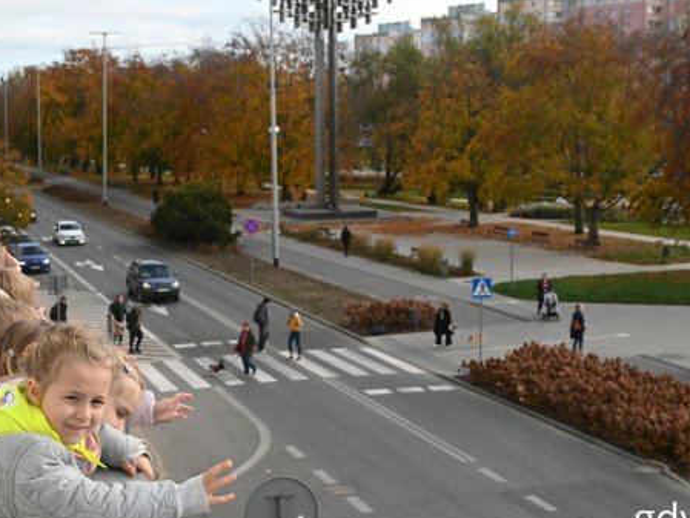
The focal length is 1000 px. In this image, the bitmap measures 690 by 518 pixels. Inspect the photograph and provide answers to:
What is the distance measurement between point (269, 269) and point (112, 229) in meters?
20.2

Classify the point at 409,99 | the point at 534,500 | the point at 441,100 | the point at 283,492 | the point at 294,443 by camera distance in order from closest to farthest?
1. the point at 283,492
2. the point at 534,500
3. the point at 294,443
4. the point at 441,100
5. the point at 409,99

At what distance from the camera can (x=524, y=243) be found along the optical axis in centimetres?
5079

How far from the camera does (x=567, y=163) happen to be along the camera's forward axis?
4879 cm

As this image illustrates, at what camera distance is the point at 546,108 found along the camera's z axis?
1903 inches

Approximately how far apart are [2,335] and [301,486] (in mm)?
2572

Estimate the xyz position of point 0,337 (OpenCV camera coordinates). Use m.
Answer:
(-1.66, 0.38, 4.87)

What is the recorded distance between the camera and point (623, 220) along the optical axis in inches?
2358

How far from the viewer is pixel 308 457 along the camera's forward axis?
58.2 feet

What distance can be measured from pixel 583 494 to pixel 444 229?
1636 inches

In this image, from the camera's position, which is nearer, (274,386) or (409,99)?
(274,386)

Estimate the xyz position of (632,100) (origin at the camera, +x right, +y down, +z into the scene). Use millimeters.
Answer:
(13615, -7500, 47330)

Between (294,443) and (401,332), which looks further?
(401,332)

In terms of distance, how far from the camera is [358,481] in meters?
16.3

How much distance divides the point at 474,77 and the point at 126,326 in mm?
33887

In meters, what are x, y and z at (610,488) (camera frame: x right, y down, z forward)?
(4.25, 3.66, 16.04)

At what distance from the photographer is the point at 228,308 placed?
34.6 metres

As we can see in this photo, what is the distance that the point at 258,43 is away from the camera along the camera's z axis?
253 ft

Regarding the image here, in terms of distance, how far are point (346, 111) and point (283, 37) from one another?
7.69 metres

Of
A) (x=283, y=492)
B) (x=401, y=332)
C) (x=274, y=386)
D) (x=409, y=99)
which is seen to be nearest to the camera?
(x=283, y=492)

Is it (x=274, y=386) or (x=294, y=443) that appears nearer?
(x=294, y=443)

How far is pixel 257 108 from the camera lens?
69181 mm

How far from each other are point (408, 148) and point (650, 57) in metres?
24.7
